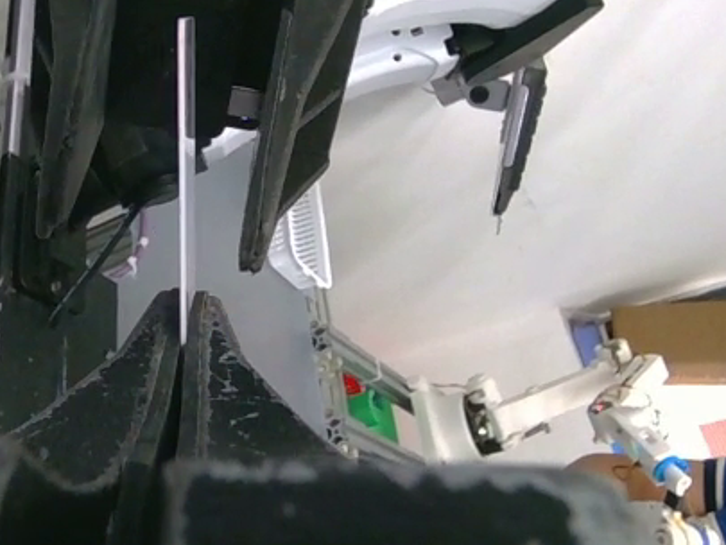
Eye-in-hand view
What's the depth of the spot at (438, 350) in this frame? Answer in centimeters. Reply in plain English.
Seen from the camera, the spot at (438, 350) lies at a depth of 267 cm.
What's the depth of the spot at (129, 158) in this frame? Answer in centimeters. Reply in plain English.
Seen from the camera, the spot at (129, 158) lies at a depth of 52 cm.
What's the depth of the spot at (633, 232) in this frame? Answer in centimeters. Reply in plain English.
Seen from the camera, the spot at (633, 232) lies at a depth of 214 cm.
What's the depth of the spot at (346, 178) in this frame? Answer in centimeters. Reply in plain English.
Seen from the camera, the spot at (346, 178) lies at a depth of 160 cm.
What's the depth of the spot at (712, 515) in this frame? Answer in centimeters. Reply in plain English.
Seen from the camera, the spot at (712, 515) lies at a depth of 126 cm.
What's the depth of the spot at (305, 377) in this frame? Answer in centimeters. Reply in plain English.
Seen from the camera, the spot at (305, 377) lies at a depth of 94 cm.
